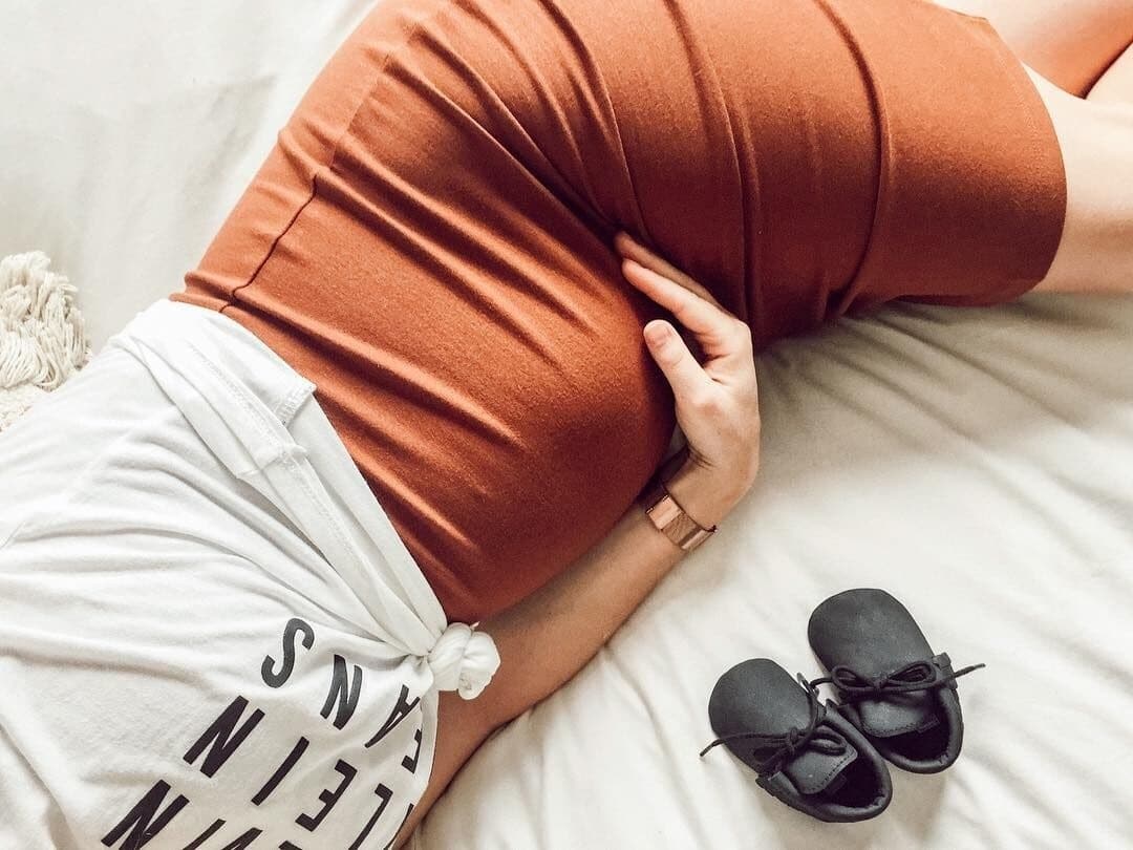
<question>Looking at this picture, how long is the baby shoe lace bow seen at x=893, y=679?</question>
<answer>I'd put the baby shoe lace bow seen at x=893, y=679 at 9.5 cm.</answer>
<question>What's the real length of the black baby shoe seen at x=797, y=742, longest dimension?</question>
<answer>Roughly 11.2 cm at its longest.</answer>
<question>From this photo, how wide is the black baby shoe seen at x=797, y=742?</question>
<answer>roughly 5.7 cm</answer>
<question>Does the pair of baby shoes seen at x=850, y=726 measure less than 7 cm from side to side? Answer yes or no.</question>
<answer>No</answer>
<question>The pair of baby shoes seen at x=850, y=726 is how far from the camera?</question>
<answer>The depth is 69.4 cm.</answer>
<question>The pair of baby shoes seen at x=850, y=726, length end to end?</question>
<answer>Best guess, 15.9 cm.</answer>
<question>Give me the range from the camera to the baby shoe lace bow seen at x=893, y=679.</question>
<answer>Estimated at 69.3 cm.</answer>
